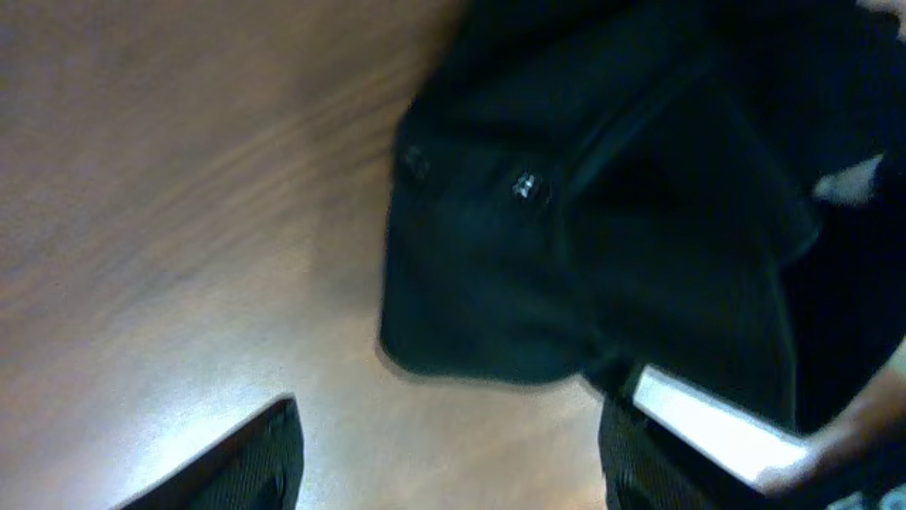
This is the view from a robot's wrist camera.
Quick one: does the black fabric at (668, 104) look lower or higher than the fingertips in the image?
higher
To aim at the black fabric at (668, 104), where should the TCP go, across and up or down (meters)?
right by 0.088 metres, then up by 0.046 metres
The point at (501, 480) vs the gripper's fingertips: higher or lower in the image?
lower
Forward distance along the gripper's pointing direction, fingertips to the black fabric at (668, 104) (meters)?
0.124 metres
